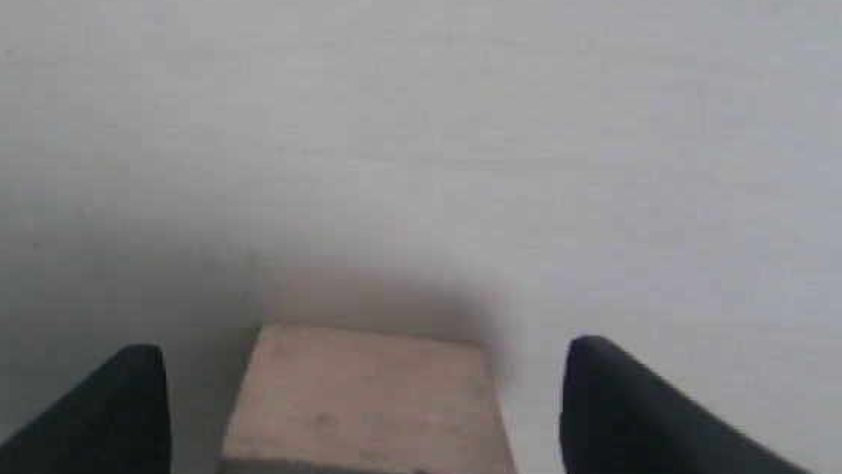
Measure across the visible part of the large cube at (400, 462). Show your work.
Physical size ~ 3.9 cm
Opposite edges: (224, 451), (515, 470)
Size in the image = sqrt((515 - 224)**2 + (470 - 451)**2) = 292 px
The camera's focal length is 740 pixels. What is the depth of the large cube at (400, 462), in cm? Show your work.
Distance from the camera = focal length * physical size / size in the image = 740 * 3.9 / 292 = 9.9 cm
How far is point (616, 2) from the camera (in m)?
0.119
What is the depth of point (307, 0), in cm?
12.0
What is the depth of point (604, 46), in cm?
12.1
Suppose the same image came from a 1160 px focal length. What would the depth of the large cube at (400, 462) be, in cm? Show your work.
Distance from the camera = focal length * physical size / size in the image = 1160 * 3.9 / 292 = 15.5 cm
